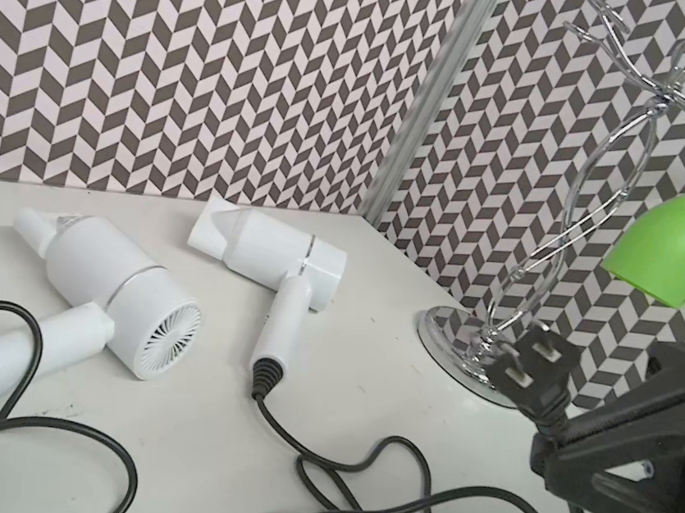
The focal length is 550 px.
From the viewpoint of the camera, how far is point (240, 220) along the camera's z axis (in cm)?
55.6

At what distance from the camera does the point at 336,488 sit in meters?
0.405

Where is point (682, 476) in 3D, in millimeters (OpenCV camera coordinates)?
(126, 78, 242)

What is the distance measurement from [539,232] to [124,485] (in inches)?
27.30

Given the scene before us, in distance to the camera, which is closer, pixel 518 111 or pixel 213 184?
pixel 213 184

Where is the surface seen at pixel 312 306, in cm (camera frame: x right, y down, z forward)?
(-3.5, 4.9, 58.7)

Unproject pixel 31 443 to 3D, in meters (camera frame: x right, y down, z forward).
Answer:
(-0.184, 0.105, 0.301)

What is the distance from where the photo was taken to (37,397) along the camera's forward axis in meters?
0.326

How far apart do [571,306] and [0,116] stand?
0.748m

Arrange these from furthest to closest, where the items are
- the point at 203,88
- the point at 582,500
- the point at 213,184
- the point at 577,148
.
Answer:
1. the point at 577,148
2. the point at 213,184
3. the point at 203,88
4. the point at 582,500

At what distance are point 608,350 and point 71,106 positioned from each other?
0.721 m

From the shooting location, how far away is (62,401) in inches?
13.16

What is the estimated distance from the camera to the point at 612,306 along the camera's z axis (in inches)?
31.39

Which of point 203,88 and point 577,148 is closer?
point 203,88

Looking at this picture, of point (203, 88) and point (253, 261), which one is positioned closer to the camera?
point (253, 261)

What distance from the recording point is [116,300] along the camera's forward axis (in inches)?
14.42

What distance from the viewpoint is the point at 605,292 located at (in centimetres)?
80.3

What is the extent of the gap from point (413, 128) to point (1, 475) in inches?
32.68

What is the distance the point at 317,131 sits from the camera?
839 millimetres

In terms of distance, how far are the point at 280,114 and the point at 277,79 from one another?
5.0 centimetres

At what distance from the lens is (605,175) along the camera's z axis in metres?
0.788

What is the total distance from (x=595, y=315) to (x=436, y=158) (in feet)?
1.052

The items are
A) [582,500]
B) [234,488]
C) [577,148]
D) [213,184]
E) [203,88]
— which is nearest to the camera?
[582,500]
